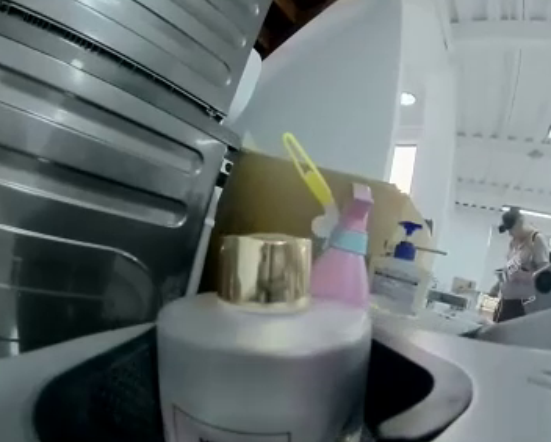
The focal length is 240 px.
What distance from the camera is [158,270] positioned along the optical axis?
0.38m

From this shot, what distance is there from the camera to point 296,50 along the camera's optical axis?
1.59 metres

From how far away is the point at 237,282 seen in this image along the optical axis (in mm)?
77

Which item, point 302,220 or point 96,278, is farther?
point 302,220

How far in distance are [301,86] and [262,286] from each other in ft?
5.60

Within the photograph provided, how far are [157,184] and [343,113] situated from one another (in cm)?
119.4

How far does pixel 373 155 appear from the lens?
1.09 meters

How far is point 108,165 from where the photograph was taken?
289 mm

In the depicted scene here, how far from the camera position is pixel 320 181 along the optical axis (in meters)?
0.23

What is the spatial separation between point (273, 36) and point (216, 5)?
4.920 feet

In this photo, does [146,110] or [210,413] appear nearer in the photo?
[210,413]

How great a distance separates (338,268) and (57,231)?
1.165 ft

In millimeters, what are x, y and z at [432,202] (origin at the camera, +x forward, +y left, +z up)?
(1654, -1215, 127)

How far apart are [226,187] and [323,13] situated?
5.631 ft

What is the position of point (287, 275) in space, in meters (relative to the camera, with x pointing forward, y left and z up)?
(0.077, -0.004, -0.018)

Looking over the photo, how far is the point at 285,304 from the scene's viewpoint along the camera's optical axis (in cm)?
7.6

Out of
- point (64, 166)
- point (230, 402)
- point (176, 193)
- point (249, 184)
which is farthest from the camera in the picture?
point (249, 184)

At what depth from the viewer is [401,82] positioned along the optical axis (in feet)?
3.57

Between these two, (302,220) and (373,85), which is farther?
(373,85)

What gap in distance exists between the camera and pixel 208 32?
0.35 meters

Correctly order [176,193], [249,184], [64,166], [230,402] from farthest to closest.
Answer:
1. [249,184]
2. [176,193]
3. [64,166]
4. [230,402]

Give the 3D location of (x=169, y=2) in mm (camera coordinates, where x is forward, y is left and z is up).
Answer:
(282, 173, 367)

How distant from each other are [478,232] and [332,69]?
6.02 m
